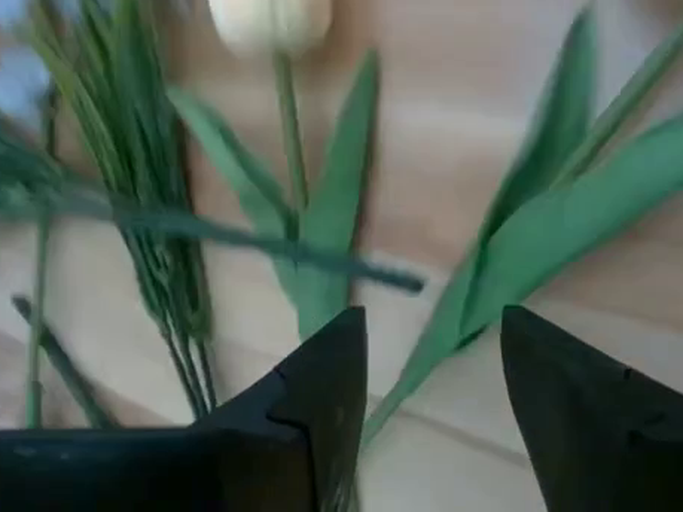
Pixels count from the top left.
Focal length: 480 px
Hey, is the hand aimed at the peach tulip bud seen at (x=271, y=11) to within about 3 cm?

No.

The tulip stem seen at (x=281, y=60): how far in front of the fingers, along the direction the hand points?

56 mm.

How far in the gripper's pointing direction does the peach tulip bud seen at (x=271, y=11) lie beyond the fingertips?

45 mm.

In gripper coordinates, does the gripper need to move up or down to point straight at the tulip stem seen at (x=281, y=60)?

Up.

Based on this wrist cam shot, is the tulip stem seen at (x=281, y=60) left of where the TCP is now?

Yes.

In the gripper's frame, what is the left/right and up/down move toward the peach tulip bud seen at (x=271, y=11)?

Left 42 mm and up 70 mm.

